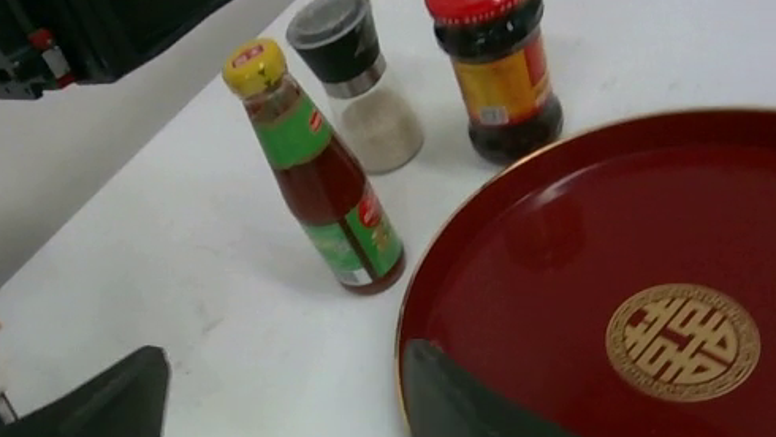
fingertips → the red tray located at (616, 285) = 28.2 centimetres.
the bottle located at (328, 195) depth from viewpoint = 36.9 centimetres.
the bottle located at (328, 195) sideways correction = Right 2.0 centimetres.
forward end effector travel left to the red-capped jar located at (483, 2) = 26.7 centimetres.
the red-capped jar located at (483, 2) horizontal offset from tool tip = Right 10.9 centimetres.
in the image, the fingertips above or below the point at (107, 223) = Below.
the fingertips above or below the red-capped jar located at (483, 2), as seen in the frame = Below.
